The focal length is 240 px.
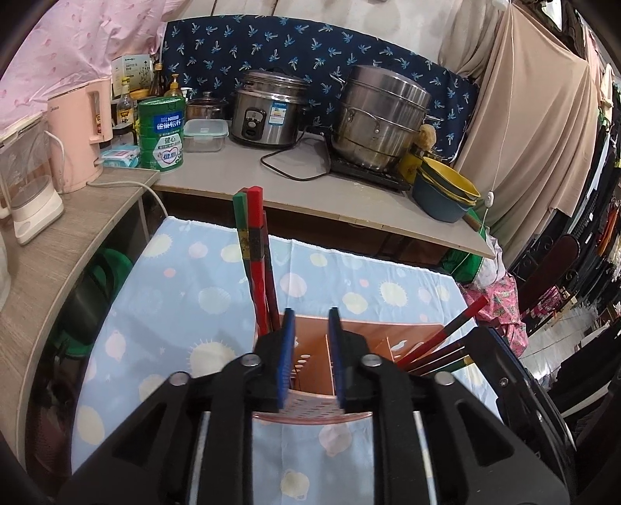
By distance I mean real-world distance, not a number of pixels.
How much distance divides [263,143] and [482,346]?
0.775 m

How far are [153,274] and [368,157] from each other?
651mm

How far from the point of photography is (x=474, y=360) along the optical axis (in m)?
0.103

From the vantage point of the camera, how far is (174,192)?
1.584 feet

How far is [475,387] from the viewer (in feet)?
1.009

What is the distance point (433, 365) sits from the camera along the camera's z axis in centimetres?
15.6

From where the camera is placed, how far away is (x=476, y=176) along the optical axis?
899mm

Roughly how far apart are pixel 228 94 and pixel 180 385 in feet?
3.648

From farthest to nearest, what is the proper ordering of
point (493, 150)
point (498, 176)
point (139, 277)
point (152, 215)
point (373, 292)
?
1. point (498, 176)
2. point (493, 150)
3. point (152, 215)
4. point (373, 292)
5. point (139, 277)

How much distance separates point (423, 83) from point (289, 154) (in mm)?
710

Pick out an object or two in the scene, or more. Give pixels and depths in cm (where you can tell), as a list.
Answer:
- pale blue dotted tablecloth (182, 295): 30.6 cm
- pink perforated utensil holder (372, 337)

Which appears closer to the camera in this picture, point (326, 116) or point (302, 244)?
point (302, 244)

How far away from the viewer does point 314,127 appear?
0.985 meters

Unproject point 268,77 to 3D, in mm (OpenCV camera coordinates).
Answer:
(-132, -534, 579)

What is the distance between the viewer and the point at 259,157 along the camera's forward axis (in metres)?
0.686

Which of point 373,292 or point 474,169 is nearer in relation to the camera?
point 373,292

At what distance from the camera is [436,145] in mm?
889

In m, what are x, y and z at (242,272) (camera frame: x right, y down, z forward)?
(-0.110, 0.033, 0.372)
